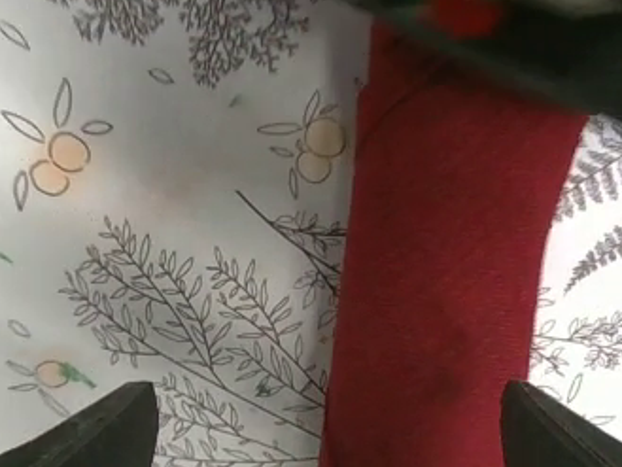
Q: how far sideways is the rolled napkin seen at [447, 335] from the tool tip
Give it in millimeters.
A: Right by 27 mm
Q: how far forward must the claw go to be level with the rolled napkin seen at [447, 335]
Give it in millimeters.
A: 23 mm
